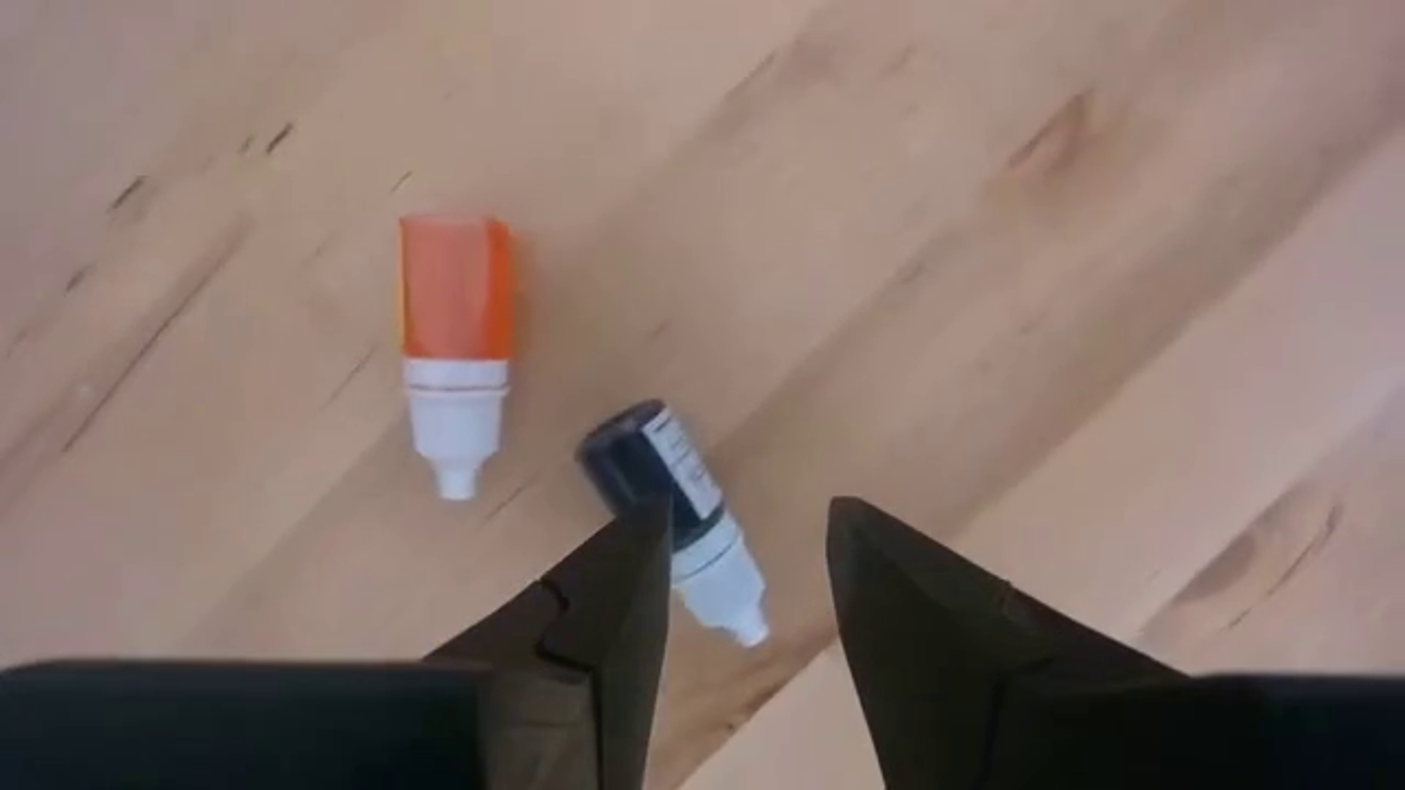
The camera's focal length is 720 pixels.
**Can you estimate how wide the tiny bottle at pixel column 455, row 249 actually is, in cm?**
~1.7 cm.

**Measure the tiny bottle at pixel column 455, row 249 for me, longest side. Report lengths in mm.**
~48 mm.

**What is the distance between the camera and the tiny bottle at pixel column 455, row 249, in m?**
~0.114 m.

